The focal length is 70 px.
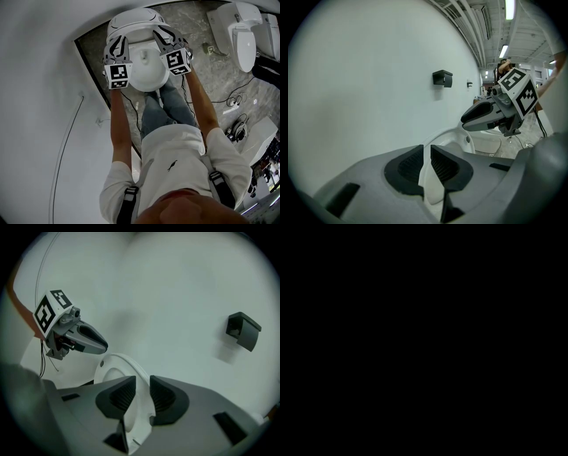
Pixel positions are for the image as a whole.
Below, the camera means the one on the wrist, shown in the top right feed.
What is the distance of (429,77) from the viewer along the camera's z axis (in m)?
0.508

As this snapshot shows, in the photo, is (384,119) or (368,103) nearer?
(368,103)

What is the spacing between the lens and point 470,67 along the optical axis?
1.484 m

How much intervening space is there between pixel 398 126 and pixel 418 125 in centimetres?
15.6

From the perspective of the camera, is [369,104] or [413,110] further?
[413,110]

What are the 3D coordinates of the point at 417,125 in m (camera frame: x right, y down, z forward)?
(-0.079, 0.098, 0.476)

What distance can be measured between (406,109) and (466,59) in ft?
6.033

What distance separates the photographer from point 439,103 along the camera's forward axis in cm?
63.2

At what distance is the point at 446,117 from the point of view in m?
0.759

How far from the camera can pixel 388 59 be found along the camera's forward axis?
0.280 metres

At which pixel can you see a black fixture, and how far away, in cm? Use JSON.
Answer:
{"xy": [441, 78], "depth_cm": 49.2}

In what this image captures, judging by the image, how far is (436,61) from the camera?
54.0 centimetres

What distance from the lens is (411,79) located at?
1.328ft

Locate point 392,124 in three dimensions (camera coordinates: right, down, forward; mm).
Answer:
(-201, 72, 352)

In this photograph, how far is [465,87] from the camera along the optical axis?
1.202 meters

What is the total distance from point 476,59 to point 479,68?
1.169 metres

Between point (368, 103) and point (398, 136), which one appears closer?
point (368, 103)

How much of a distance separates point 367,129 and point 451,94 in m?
0.843
